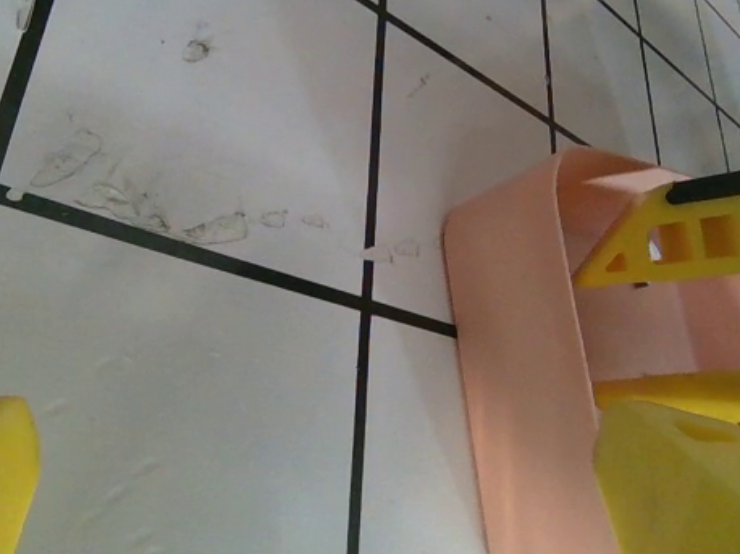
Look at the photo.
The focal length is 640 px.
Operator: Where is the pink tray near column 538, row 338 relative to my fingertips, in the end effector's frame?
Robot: Shift 5.8 cm to the right, 3.4 cm down and 6.3 cm forward.
